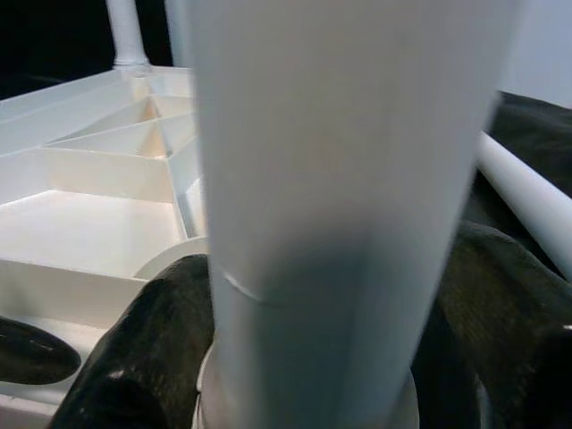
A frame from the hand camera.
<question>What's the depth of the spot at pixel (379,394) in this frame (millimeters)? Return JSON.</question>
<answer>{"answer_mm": 65}</answer>
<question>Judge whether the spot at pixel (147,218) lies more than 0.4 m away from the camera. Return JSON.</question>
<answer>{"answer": false}</answer>
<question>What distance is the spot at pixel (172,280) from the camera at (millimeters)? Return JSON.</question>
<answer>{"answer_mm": 73}</answer>
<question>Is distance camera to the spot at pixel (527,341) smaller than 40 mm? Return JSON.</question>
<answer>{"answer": false}</answer>
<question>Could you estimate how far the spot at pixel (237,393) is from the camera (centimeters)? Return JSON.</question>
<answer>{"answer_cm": 6.9}</answer>
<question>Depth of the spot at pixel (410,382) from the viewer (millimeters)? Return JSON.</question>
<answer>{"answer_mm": 72}</answer>
